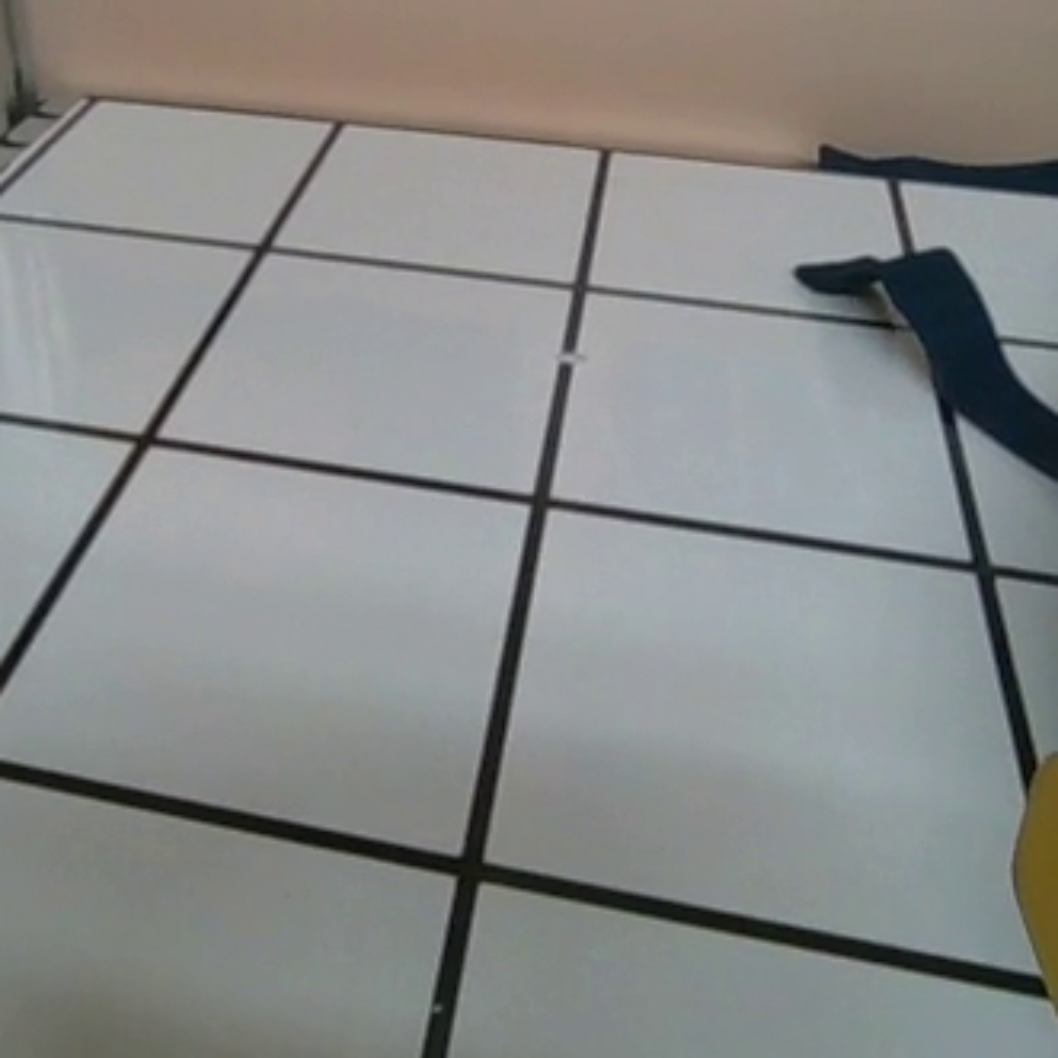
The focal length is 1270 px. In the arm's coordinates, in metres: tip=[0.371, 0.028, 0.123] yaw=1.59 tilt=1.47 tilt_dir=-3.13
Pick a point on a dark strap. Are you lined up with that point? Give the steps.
Dark strap: pixel (989, 385)
Going straight down, the gripper lands: below the picture
Gap right in the picture ≈ 0.160 m
Gap up in the picture ≈ 0.214 m
Picture right, in the arm's axes = (cos(yaw), sin(yaw)) = (cos(1.59), sin(1.59)) = (-0.019, 1.000)
Picture up, in the arm's axes = (-sin(yaw), cos(yaw)) = (-1.000, -0.019)
Move = gap right · picture right + gap up · picture up = 0.160 · (-0.019, 1.000) + 0.214 · (-1.000, -0.019) = (-0.217, 0.156) m
Target = tip + move = (0.371, 0.028) + (-0.217, 0.156) = (0.154, 0.184) m
Distance to move = √((-0.217)² + 0.156²) = 0.267 m
Lined up (within 0.02 m)? 0.267 ≥ 0.02, so no
